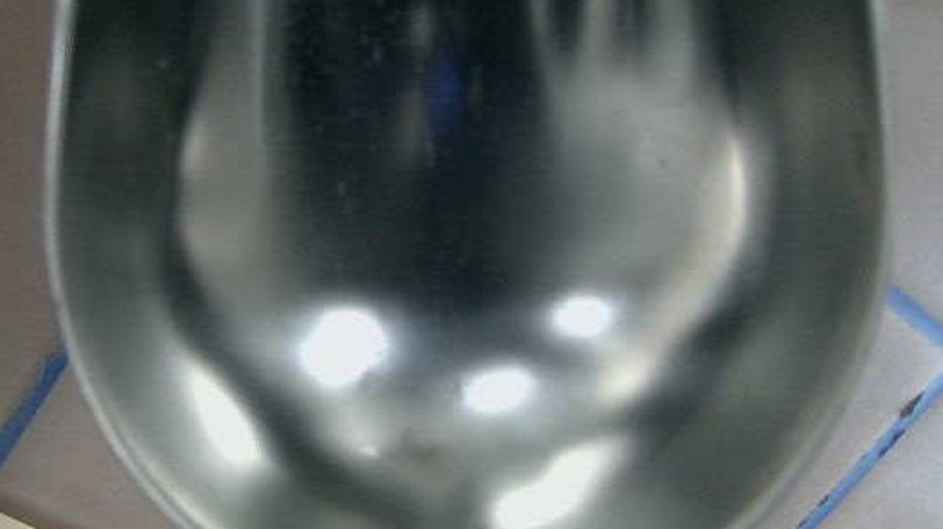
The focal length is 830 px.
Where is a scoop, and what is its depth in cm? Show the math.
Pixel: (465, 179)
Edge pixels: (56, 296), (877, 296)
Span in the image = 877 - 56 = 821 px
Physical span ≈ 9.6 cm
Distance = focal length * physical span / span in the image = 830 * 9.6 / 821 = 9.7 cm
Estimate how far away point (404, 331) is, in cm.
9.4
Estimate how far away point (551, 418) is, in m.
0.091
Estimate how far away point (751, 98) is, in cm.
10.0
